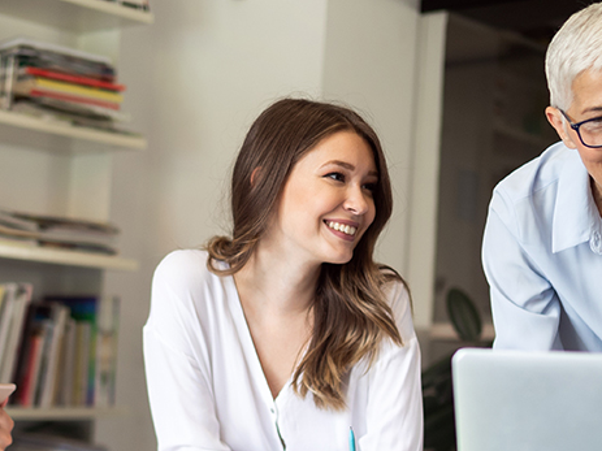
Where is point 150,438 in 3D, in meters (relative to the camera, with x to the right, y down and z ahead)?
(-0.48, 0.69, 3.37)

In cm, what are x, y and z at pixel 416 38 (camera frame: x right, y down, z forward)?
(37, -60, 342)

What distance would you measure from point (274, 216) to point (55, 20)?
165cm

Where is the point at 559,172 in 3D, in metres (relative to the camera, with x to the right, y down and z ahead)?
(0.41, -0.08, 1.71)

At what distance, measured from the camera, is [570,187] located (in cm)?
166

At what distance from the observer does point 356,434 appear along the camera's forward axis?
1714 mm

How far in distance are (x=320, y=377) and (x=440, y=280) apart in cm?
167

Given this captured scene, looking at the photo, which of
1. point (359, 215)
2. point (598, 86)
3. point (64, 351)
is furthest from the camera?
point (64, 351)

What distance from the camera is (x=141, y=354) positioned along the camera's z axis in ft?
10.8

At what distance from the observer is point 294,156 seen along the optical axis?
1.74m

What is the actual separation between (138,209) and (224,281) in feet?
5.40

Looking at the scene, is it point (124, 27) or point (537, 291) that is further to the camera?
point (124, 27)

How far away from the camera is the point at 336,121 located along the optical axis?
5.80ft

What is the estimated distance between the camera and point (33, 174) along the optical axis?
3.14 m

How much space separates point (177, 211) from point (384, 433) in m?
1.80

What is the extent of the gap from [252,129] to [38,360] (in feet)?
4.21

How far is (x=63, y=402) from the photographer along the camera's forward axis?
2890mm

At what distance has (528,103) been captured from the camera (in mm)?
3279

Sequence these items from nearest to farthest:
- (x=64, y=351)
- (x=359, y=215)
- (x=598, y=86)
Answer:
(x=598, y=86)
(x=359, y=215)
(x=64, y=351)

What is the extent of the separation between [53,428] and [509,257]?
1.77 meters

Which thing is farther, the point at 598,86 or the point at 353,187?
the point at 353,187

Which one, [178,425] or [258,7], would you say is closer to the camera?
[178,425]

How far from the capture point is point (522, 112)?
129 inches
